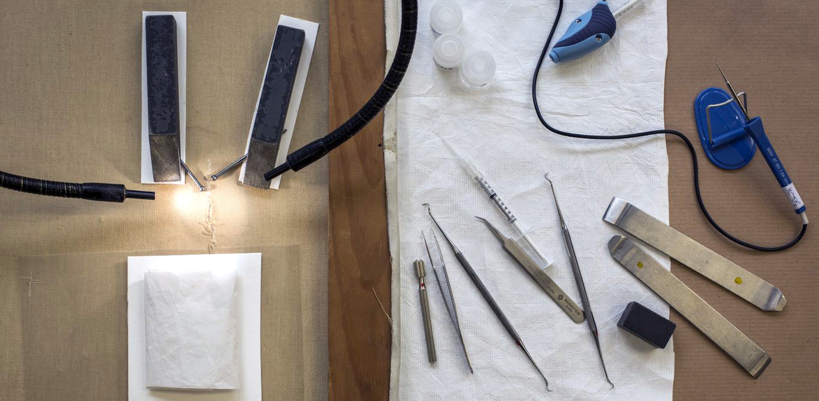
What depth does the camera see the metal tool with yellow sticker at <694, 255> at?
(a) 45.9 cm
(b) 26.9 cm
(a)
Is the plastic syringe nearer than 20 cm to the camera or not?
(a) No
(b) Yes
(a)
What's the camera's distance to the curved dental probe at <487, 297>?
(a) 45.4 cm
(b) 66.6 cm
(a)
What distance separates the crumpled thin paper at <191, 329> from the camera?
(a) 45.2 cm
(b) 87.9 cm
(a)
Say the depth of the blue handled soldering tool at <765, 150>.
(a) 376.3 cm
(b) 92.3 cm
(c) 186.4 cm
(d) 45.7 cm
(d)
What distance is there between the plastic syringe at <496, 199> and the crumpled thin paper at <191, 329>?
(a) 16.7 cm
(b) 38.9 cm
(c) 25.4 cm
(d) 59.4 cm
(c)
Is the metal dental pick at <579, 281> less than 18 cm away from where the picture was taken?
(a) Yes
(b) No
(b)
